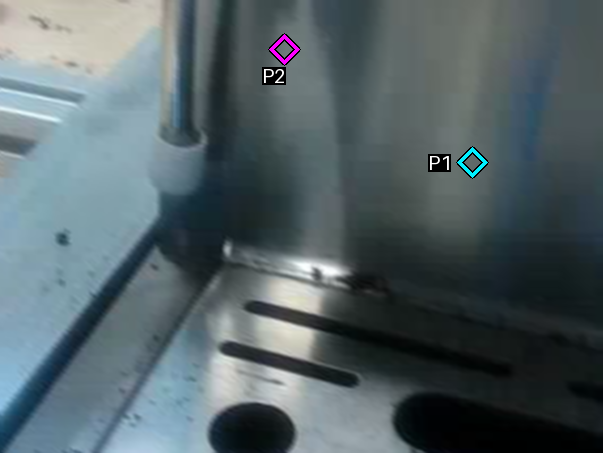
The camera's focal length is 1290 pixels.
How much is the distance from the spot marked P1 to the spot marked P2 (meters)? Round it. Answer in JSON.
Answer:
{"estimate_m": 0.05}
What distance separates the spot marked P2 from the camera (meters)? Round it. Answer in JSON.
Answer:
{"estimate_m": 0.30}
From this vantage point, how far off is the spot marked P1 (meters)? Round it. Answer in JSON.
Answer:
{"estimate_m": 0.30}
